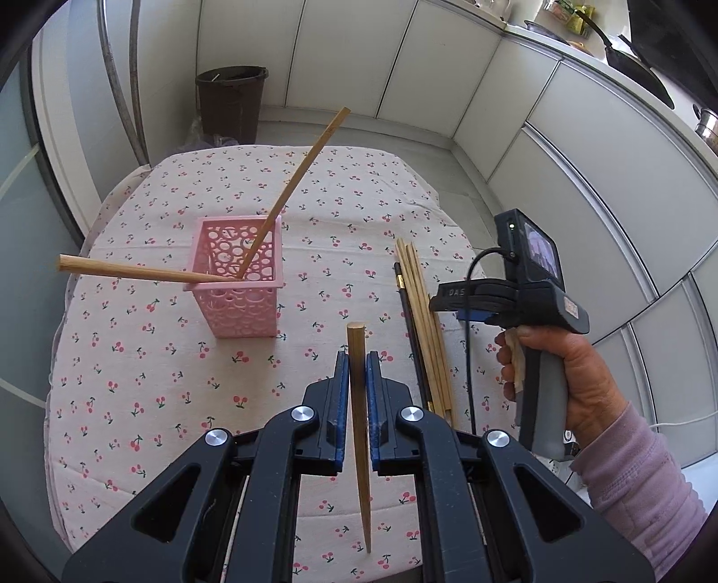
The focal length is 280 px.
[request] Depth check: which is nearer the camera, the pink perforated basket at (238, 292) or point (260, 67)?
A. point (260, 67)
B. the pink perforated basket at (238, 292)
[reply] B
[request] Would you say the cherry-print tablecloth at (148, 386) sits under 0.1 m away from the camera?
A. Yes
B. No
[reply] B
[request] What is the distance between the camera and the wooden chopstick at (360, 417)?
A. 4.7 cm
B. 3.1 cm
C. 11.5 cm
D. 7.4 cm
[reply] C
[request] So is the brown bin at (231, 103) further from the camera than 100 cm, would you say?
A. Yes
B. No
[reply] B
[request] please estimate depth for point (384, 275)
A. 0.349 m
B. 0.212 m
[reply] A
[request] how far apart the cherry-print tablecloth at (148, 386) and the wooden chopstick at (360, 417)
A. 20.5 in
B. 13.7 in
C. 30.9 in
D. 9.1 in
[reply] D
